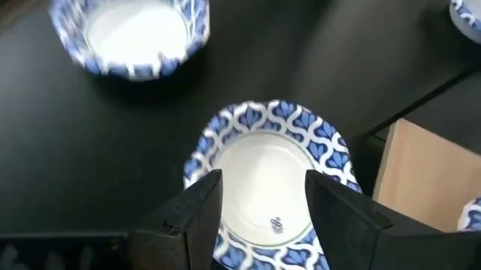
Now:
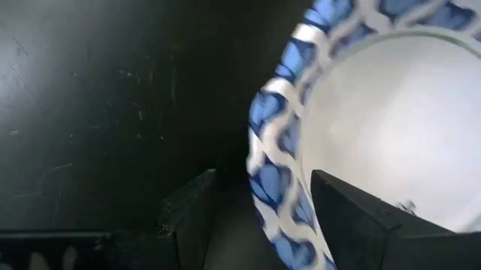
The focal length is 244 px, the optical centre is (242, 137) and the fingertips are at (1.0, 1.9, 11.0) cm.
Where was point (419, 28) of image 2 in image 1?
[261, 129]
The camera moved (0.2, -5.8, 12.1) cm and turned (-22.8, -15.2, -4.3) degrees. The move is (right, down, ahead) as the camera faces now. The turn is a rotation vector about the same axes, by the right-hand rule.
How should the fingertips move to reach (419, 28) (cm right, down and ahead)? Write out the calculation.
In image 1: (261, 129)
Lens distortion: small
Without the rotation = (261, 129) rotated by (22.8, 15.2, 4.3) degrees = (340, 25)
Shift in x = 340 - 419 = -79 px
Pixels from centre = 340 - 242 = 98 px
Depth = (focal length * move right - pixels from centre * move ahead) / shift = (244 * 0.2 - 98 * 12.1) / (-79) = (48.8 - 1185.8) / (-79) = -1137 / (-79) = 14.4 cm
Right of the camera ~ 10.6 cm
Down from the camera ~ -6.6 cm
From the fingertips = (right, down, depth) - fingertips = (10.6, -6.6, 14.4) - (1.0, 1.9, 11.0) = (9.6, -8.5, 3.4) cm
Between the fingers? no
